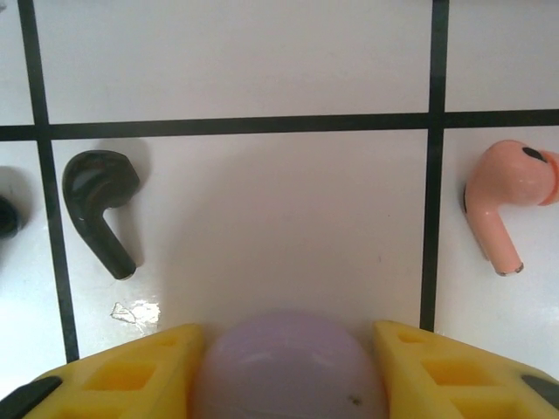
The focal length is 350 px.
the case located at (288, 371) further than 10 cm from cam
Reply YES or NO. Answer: NO.
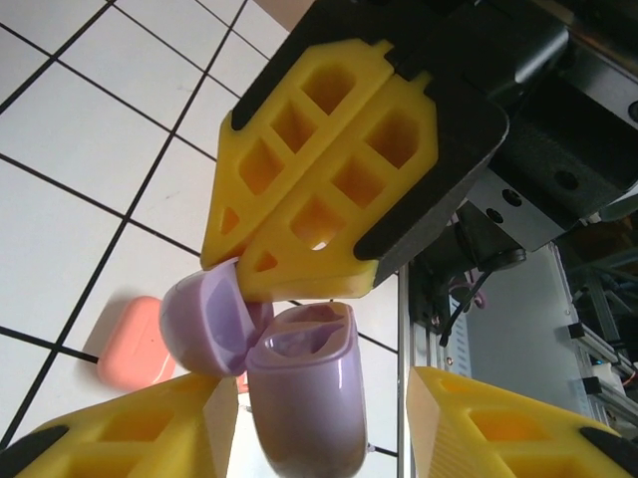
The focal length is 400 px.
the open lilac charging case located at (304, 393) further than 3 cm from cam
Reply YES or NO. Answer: YES.
